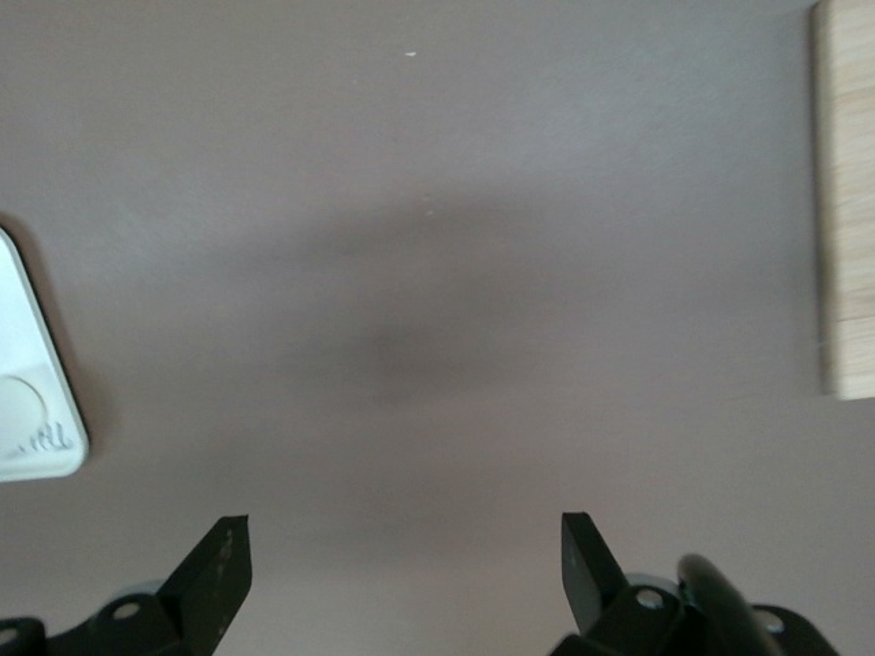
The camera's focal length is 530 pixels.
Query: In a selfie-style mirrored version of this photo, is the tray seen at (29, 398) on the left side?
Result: no
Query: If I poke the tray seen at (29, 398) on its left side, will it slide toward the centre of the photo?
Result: yes
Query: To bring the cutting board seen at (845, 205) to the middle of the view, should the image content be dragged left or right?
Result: left
